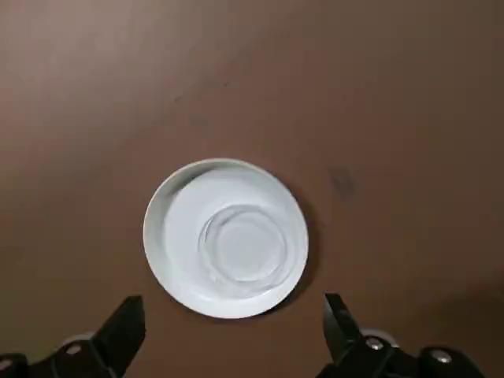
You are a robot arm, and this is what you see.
The approach-axis offset between the TCP and the white plate at [226, 234] is 7.6 inches.
The off-center distance of the white plate at [226, 234] from the gripper centerline is 0.9 inches left.
